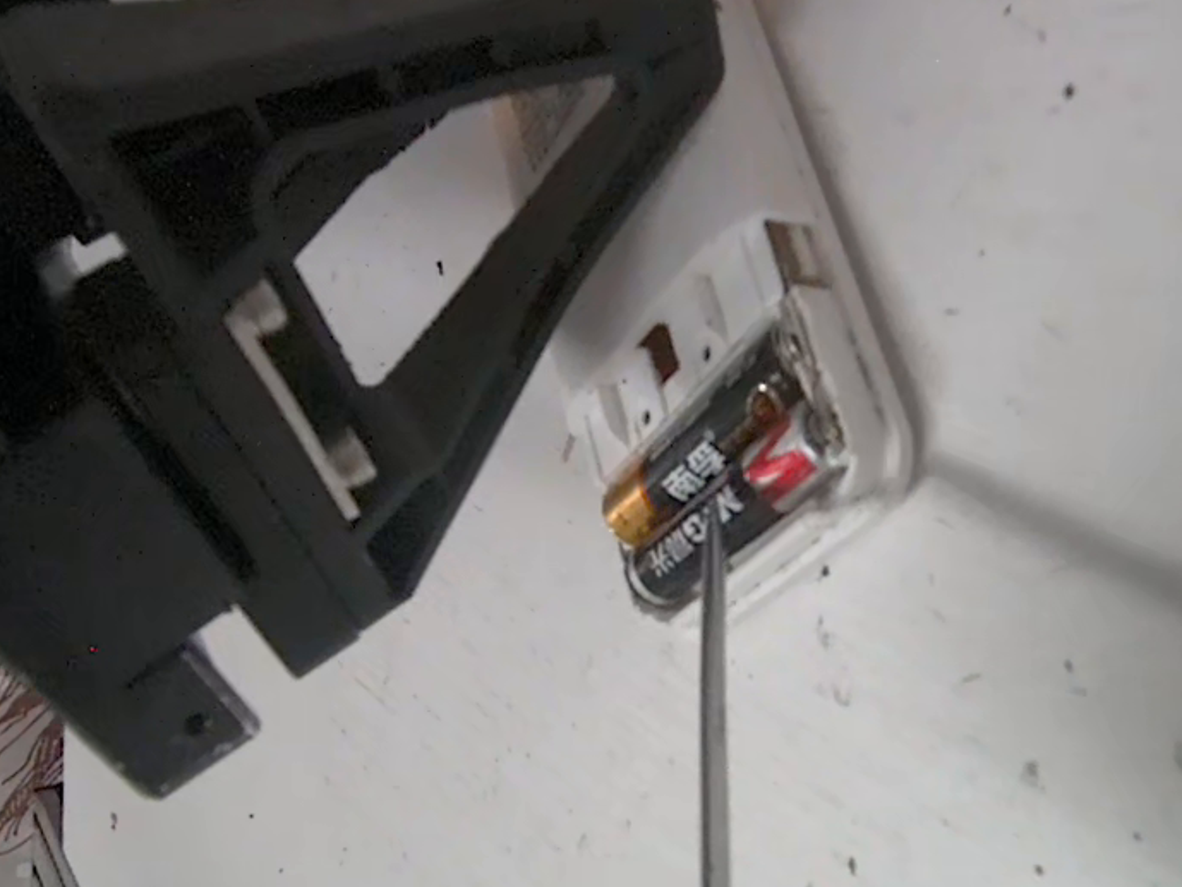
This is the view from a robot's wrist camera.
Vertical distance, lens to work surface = 0.111 m
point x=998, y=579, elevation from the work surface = 0.000 m
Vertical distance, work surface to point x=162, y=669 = 0.080 m
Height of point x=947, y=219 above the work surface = 0.000 m
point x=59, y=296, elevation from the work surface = 0.089 m
